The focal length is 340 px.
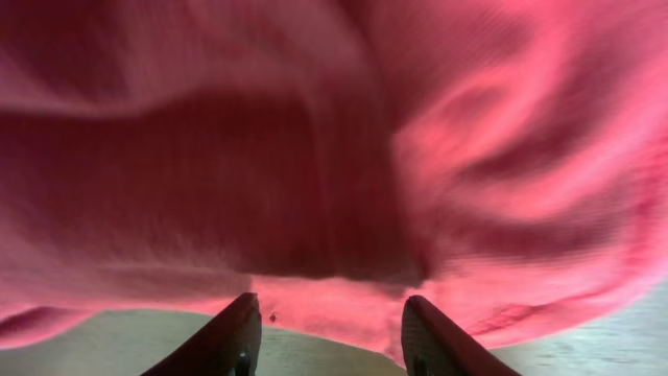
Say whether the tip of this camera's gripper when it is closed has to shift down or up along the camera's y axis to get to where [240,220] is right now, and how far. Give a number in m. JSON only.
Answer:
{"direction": "up", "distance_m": 0.026}

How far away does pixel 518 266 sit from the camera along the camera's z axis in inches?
3.26

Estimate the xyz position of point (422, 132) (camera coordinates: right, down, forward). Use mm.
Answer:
(18, -11, 69)

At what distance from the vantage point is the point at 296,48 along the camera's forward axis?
0.198ft

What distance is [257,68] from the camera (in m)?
0.064

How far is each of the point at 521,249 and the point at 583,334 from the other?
0.050 m

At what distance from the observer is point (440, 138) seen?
0.070 metres

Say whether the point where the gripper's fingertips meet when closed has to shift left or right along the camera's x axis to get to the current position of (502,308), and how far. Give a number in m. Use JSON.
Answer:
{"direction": "right", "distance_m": 0.049}

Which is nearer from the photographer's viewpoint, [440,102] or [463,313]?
[440,102]

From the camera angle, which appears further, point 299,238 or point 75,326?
point 75,326

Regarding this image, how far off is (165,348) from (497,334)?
0.457ft

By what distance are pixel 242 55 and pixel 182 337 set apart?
0.426ft

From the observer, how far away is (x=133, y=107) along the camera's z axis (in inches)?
2.82

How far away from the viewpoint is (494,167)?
0.072 m

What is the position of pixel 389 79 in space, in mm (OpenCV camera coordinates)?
(11, -20, 63)

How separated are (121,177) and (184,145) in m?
0.020

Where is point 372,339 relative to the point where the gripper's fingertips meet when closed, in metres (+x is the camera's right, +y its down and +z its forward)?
(0.014, 0.016, 0.018)

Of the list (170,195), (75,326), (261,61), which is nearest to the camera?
(261,61)

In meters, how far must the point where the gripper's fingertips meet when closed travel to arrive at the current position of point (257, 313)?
0.020

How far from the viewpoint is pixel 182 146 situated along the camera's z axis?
0.077 meters

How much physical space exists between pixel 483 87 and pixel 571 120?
1.8 centimetres

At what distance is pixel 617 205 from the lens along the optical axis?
7.3 centimetres

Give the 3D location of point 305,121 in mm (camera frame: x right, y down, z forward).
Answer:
(-5, -13, 70)

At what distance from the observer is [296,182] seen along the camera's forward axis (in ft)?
0.260

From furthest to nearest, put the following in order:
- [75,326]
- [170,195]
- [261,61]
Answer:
1. [75,326]
2. [170,195]
3. [261,61]

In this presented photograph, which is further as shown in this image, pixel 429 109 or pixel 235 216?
pixel 235 216

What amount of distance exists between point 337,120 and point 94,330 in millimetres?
161
